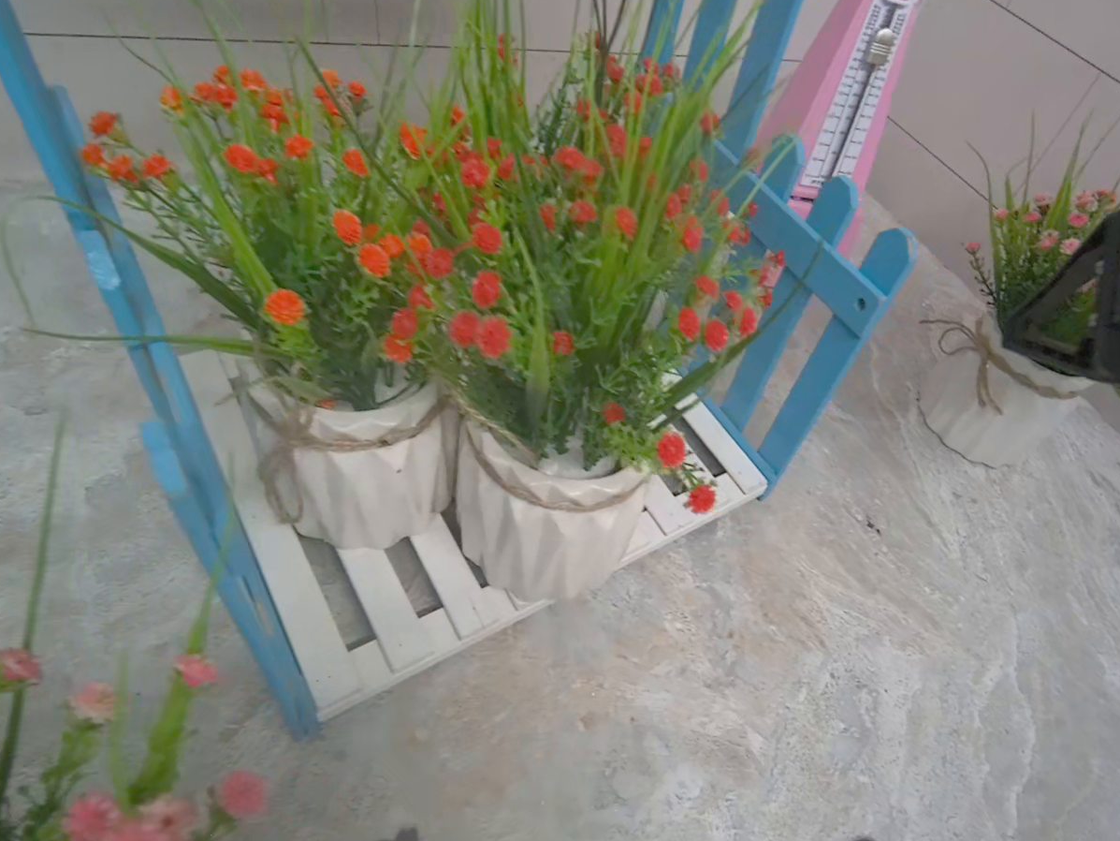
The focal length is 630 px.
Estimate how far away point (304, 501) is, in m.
0.27
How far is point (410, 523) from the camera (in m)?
0.30
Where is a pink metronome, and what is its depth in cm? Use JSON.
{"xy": [830, 110], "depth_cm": 44.6}
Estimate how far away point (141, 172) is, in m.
0.19
